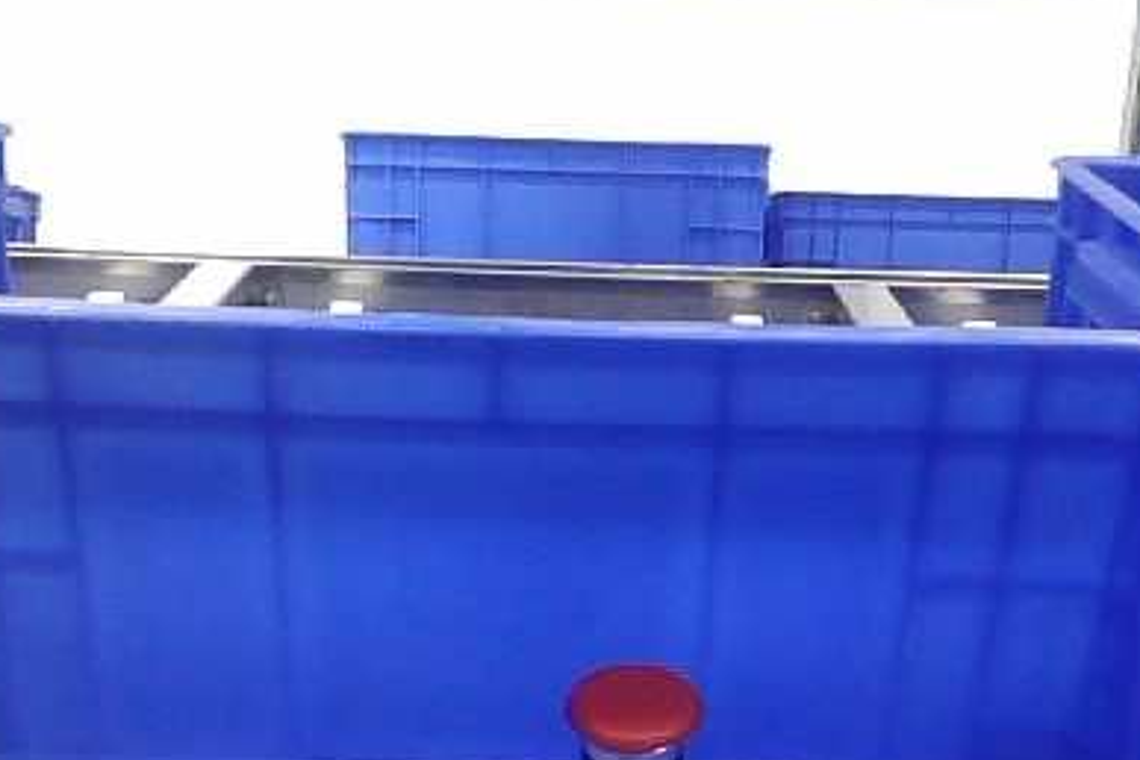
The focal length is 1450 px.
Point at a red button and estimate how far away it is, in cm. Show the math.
Location: (634, 708)
Opposite edges: (567, 711), (702, 711)
Apparent size = 702 - 567 = 135 px
True size ≈ 3.8 cm
Distance from the camera = focal length × true size / apparent size = 1450 × 3.8 / 135 = 40.8 cm
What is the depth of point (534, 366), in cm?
43.4
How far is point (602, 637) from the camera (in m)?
0.472
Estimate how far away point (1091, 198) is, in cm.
68.2
